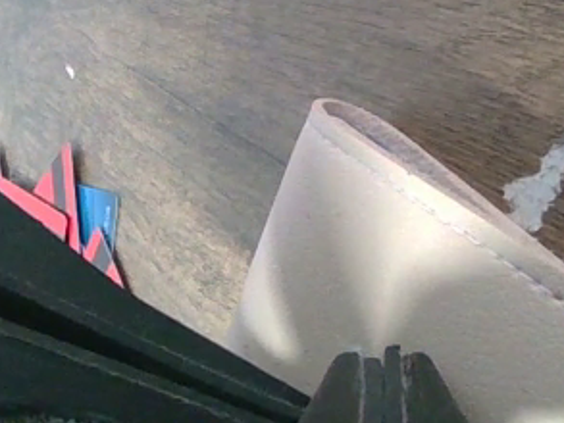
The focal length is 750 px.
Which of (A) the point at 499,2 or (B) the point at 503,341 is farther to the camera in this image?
(A) the point at 499,2

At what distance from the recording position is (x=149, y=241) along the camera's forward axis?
8.22 inches

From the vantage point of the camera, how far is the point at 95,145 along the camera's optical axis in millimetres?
249

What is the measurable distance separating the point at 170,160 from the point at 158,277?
0.031 m

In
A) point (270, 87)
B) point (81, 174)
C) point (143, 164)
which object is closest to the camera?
point (270, 87)

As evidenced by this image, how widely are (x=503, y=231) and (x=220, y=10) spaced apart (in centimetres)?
11.2

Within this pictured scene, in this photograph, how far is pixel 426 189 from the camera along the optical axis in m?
0.101

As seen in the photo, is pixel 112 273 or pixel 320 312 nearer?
pixel 320 312

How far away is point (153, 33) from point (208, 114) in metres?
0.046

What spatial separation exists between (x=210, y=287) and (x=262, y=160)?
3.5 centimetres

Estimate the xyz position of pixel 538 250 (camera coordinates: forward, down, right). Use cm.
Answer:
(9.3, 0.5, 3.2)

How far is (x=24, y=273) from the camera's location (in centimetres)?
10.3

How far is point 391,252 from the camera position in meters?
0.104

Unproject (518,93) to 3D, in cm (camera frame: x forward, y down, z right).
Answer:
(10.6, -1.7, 3.5)

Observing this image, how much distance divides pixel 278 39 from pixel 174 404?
0.089m

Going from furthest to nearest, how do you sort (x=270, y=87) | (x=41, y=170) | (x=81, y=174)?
(x=41, y=170) > (x=81, y=174) > (x=270, y=87)

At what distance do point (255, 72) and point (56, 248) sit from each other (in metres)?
0.073

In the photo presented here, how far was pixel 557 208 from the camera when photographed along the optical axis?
0.328 feet

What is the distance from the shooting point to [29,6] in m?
0.324

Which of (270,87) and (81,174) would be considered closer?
(270,87)

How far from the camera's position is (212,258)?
180mm

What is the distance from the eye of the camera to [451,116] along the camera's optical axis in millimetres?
117

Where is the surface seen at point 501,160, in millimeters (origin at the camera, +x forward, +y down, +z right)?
(108, -7, 32)
